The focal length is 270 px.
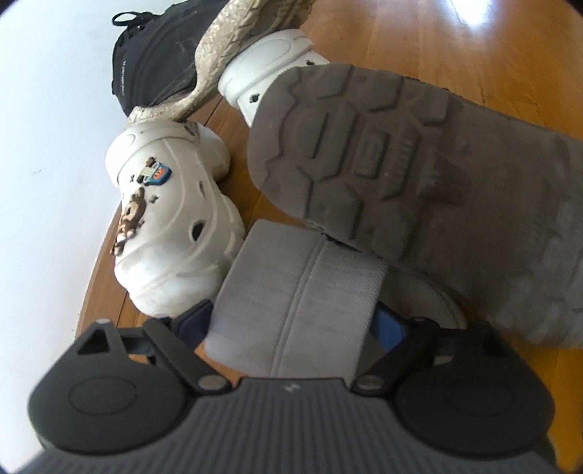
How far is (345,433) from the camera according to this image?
45 mm

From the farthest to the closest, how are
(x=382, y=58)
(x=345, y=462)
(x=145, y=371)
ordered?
(x=382, y=58) > (x=145, y=371) > (x=345, y=462)

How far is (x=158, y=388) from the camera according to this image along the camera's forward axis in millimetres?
54

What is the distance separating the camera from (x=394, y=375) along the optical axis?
6.3cm

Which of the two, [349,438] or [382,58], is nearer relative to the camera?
[349,438]

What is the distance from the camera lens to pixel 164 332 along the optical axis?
0.266ft

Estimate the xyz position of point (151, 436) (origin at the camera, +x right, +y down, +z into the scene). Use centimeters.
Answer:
(-3.0, 4.1, 3.9)

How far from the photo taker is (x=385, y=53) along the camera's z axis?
9.79 inches

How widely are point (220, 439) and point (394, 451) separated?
3.5 centimetres

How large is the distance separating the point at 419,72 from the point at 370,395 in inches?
11.05

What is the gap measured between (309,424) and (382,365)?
0.030 meters

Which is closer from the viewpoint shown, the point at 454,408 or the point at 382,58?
the point at 454,408

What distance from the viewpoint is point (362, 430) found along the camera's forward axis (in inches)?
1.81

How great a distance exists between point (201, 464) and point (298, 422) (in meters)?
0.023

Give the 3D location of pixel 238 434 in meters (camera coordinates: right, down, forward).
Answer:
(-0.011, 0.040, 0.044)

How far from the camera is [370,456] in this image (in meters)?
0.039

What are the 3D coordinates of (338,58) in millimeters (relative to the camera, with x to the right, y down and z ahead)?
(56, -229, 283)

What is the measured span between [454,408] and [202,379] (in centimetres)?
6.4

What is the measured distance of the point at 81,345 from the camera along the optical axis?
0.066m

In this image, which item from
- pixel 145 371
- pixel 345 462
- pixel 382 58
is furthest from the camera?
pixel 382 58

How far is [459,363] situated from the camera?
0.204 ft
